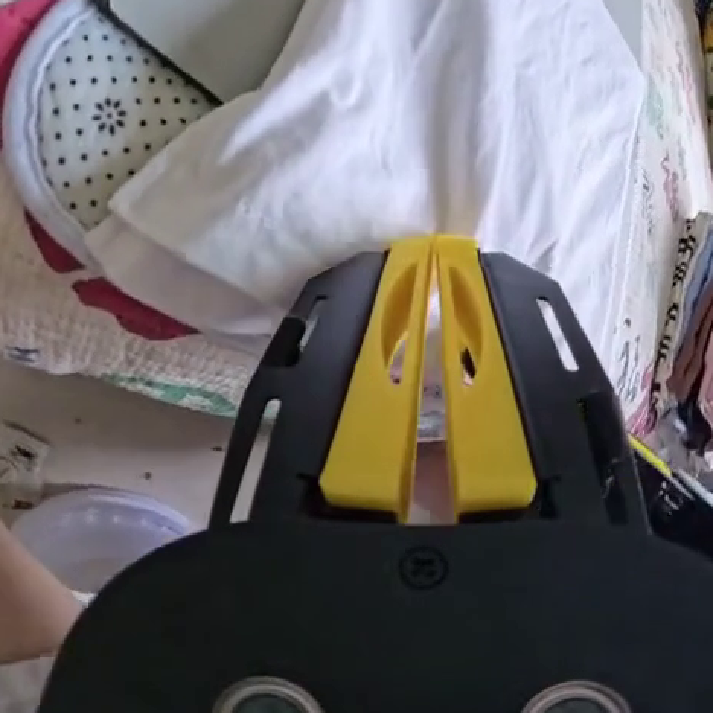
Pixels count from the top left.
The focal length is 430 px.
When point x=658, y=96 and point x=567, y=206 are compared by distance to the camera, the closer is point x=567, y=206.
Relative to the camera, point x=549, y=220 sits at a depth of 0.212 metres.
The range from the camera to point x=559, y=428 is 0.072 metres.
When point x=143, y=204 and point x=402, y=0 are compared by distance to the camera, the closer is point x=143, y=204.
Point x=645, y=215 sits 0.444 metres from the camera.
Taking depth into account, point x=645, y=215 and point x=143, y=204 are 0.561 metres apart.
